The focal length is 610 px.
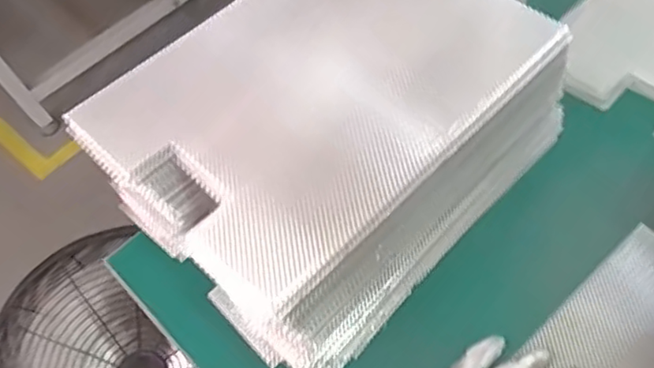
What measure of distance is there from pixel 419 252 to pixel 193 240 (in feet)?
0.609

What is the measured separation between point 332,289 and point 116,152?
238 millimetres

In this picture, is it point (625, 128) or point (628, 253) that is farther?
point (625, 128)

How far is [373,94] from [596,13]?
0.310 m

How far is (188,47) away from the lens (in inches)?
20.94

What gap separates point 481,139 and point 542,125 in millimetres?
116

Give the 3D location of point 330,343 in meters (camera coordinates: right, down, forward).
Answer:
(0.004, 0.126, 0.485)

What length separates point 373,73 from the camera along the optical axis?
51.4 cm

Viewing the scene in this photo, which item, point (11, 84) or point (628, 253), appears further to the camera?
point (11, 84)

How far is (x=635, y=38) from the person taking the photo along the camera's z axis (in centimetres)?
62.2

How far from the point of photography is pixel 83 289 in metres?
0.995

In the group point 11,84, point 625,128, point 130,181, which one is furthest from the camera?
point 11,84

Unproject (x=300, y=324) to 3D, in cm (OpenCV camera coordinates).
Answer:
(-1.7, 9.7, 42.4)

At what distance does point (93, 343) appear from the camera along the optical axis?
3.240ft

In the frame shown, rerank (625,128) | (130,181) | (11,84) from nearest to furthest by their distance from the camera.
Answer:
(130,181)
(625,128)
(11,84)

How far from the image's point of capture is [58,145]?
1.747 meters

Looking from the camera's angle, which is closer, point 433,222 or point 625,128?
point 433,222

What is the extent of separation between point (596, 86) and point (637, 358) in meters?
0.271

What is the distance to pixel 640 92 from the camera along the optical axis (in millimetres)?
600

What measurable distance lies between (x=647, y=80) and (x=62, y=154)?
1499mm

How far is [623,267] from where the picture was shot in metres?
0.506

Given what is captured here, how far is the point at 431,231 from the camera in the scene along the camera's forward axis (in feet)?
1.683

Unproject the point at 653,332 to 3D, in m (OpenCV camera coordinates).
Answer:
(0.272, 0.124, 0.484)
